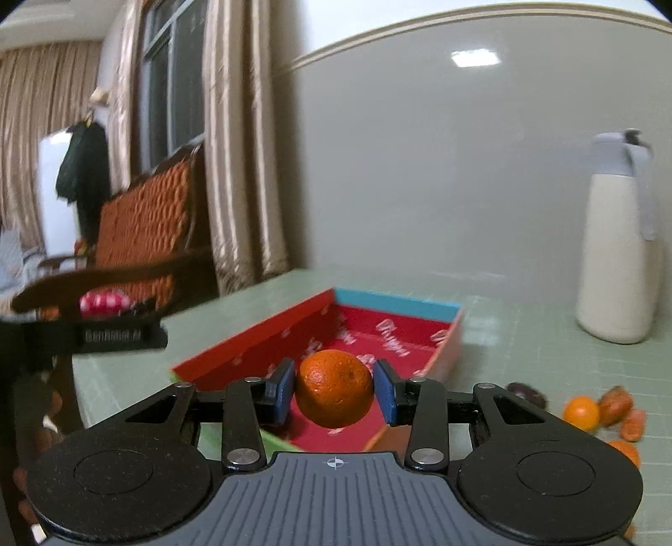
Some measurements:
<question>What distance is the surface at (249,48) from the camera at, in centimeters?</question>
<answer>~60.1 centimeters.</answer>
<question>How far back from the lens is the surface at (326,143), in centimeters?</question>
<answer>~65.5 centimeters.</answer>
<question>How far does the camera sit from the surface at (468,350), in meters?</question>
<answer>~0.330 meters.</answer>
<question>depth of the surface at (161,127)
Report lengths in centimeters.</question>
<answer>~147.4 centimeters.</answer>
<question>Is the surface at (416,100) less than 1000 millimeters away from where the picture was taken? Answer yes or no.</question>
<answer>Yes.</answer>
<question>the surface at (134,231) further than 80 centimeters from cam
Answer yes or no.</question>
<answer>Yes.</answer>
